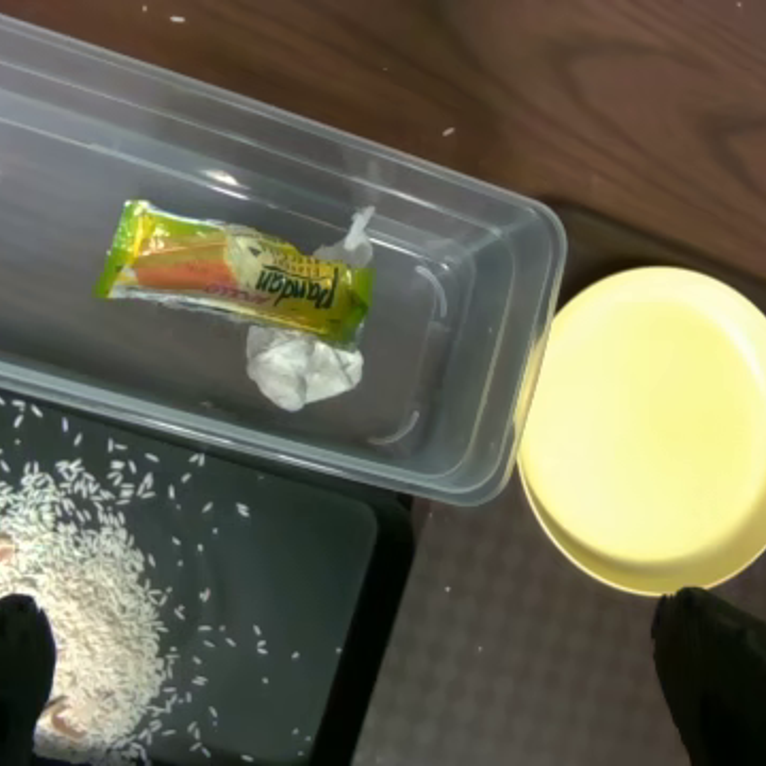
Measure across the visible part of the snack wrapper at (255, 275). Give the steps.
True size ≈ 13.2 cm
Endpoints: (111, 246), (369, 299)
Size in pixels = √((369 - 111)² + (299 - 246)²) = 263 px
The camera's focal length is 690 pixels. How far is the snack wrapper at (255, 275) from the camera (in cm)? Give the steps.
Depth = focal length × true size / size in pixels = 690 × 13.2 / 263 = 34.6 cm
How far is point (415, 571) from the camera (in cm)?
38.0
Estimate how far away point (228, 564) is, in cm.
36.5
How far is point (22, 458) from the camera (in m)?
0.35
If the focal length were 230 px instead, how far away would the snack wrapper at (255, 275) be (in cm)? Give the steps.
Depth = focal length × true size / size in pixels = 230 × 13.2 / 263 = 11.5 cm
